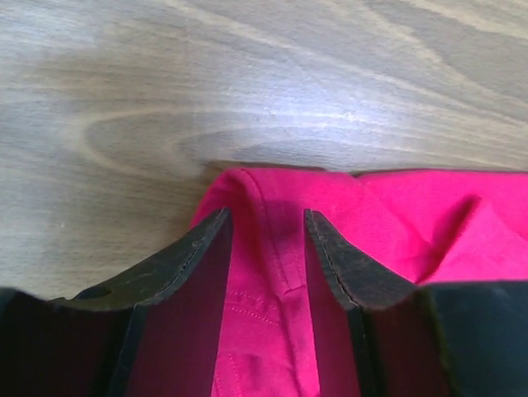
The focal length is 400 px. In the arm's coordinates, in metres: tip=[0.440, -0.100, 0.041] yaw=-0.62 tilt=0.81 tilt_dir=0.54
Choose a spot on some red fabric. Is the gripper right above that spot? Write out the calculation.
Red fabric: at (436, 226)
Where the gripper would land: (266, 216)
Gap right in the picture ≈ 0.096 m
Gap up in the picture ≈ -0.020 m
Picture right, in the arm's axes = (cos(yaw), sin(yaw)) = (cos(-0.62), sin(-0.62)) = (0.814, -0.581)
Picture up, in the arm's axes = (-sin(yaw), cos(yaw)) = (0.581, 0.814)
Move = gap right × picture right + gap up × picture up = 0.096 × (0.814, -0.581) + (-0.020) × (0.581, 0.814) = (0.067, -0.072) m
Goal = tip + move = (0.440, -0.100) + (0.067, -0.072) = (0.507, -0.172) m
Distance to move = √(0.067² + (-0.072)²) = 0.098 m
Lined up (within 0.02 m)? 0.098 ≥ 0.02, so no
